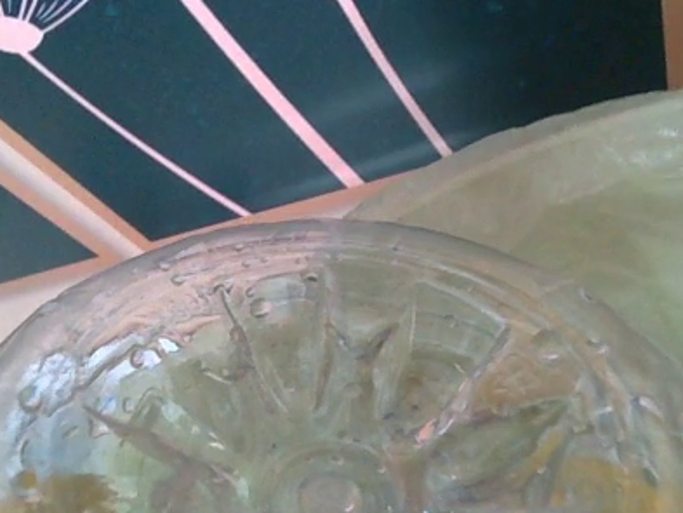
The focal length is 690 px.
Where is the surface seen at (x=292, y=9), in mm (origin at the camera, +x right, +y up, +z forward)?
(-21, 104, 288)

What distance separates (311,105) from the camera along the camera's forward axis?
1.104 feet

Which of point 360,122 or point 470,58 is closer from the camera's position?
point 470,58

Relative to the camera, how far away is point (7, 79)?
320mm

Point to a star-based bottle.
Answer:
(350, 472)

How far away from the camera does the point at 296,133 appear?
1.159 feet

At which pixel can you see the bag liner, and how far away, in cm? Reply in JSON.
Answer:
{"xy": [663, 228], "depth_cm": 13.9}

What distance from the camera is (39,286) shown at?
0.488 m

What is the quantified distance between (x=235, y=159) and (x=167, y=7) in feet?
0.329

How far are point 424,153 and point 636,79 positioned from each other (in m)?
0.107

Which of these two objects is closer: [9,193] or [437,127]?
[437,127]

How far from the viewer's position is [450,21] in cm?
29.5

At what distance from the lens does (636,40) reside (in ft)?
0.997

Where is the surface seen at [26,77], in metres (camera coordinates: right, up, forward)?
(-0.150, 0.085, 0.319)

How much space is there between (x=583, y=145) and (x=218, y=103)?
243 millimetres

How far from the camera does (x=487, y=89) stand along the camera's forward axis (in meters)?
0.328

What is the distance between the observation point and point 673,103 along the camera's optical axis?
0.385 ft

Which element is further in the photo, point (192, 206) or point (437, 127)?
point (192, 206)

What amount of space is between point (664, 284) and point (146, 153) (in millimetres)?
283
